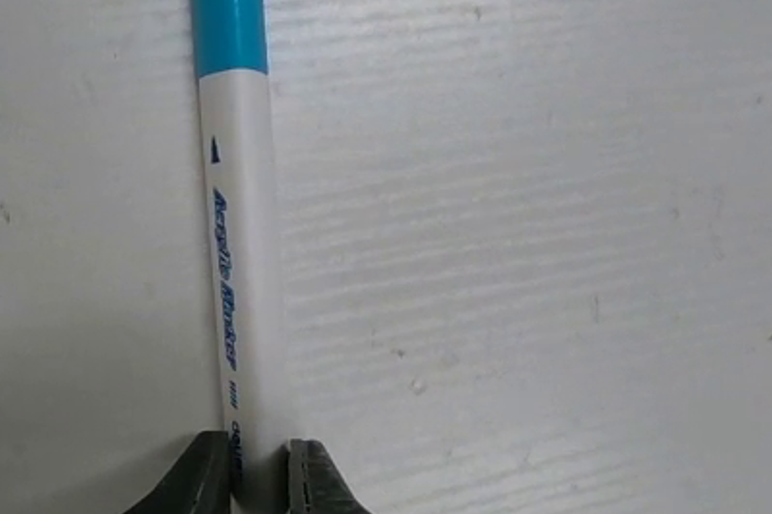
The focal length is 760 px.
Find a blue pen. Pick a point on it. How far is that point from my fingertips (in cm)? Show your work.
Where the fingertips would meet: at (262, 452), depth ~ 14.9 cm
Blue pen: at (229, 2), depth ~ 13.0 cm
Forward = object depth - fingertip depth = 13.0 - 14.9 = -1.9 cm
Right of the fingertips ~ -0.5 cm
Down from the fingertips ~ -8.0 cm
Total distance = sqrt(forward**2 + right**2 + down**2) = sqrt((-1.9)**2 + (-0.5)**2 + (-8.0)**2) = 8.2 cm
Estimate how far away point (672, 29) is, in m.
0.151
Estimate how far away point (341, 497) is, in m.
0.108
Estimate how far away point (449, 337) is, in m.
0.155
